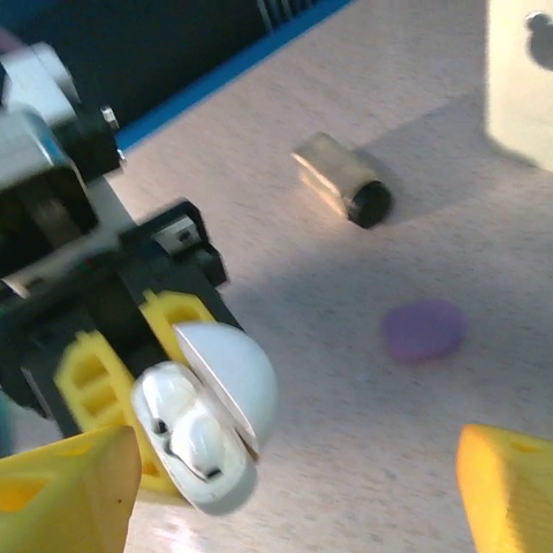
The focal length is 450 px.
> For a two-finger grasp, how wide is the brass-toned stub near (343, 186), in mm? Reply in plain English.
Measured across, the brass-toned stub near (343, 186) comes to 43 millimetres.
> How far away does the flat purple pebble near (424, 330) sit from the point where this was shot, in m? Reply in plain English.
The camera sees the flat purple pebble near (424, 330) at a depth of 0.321 metres.
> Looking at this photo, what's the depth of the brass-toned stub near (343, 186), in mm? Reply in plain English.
The distance between the lens and the brass-toned stub near (343, 186) is 395 millimetres.
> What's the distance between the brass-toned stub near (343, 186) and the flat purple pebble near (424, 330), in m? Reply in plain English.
The distance of the brass-toned stub near (343, 186) from the flat purple pebble near (424, 330) is about 0.147 metres.
